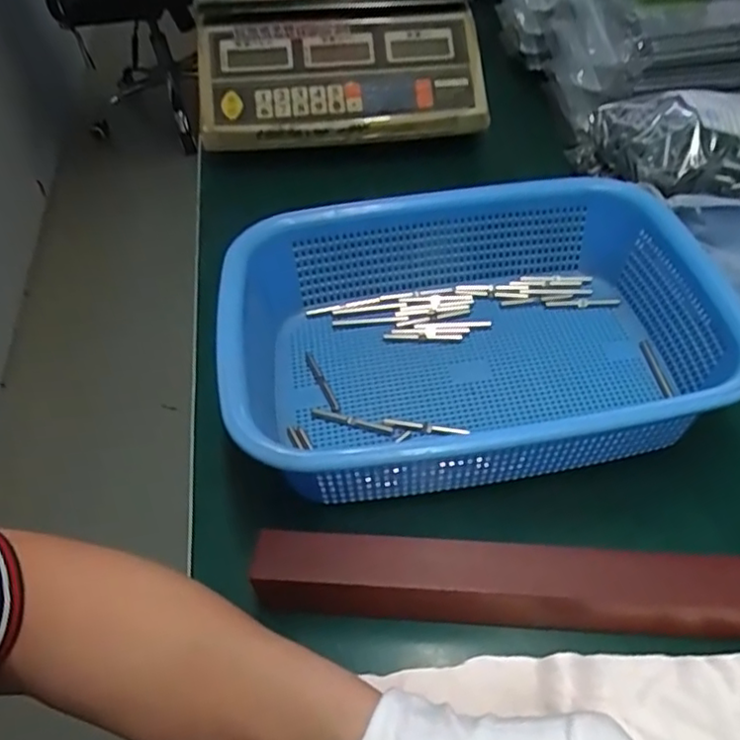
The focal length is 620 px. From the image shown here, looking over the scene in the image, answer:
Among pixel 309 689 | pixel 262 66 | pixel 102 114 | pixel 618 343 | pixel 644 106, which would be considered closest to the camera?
pixel 309 689

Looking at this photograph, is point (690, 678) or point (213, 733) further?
point (690, 678)

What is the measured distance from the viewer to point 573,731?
7.75 inches

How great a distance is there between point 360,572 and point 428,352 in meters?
0.18

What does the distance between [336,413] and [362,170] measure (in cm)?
31.0

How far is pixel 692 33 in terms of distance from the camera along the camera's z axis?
0.51 meters

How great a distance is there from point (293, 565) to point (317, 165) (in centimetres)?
40.7

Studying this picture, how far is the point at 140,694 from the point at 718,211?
48.5 centimetres

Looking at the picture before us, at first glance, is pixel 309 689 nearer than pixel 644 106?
Yes

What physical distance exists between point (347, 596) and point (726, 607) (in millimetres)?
179

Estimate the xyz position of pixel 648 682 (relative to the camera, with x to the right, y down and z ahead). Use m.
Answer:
(0.132, 0.147, 0.272)

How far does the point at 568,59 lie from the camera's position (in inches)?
22.57

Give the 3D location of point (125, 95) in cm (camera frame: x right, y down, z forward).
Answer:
(-76.6, -86.2, 208.9)

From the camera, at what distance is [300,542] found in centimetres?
29.4

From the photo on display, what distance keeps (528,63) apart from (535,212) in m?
0.31

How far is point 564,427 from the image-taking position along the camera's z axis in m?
0.29

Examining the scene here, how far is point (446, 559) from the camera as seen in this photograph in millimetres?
280

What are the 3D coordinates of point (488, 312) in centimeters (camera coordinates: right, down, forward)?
(8.6, -4.1, 44.3)

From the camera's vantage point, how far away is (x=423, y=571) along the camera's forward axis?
10.93 inches

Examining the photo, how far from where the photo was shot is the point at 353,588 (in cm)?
28.0

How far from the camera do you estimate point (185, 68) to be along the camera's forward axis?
2.02 meters

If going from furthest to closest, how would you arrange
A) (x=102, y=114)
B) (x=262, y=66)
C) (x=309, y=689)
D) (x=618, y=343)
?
(x=102, y=114) > (x=262, y=66) > (x=618, y=343) > (x=309, y=689)

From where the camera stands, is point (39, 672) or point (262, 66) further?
point (262, 66)
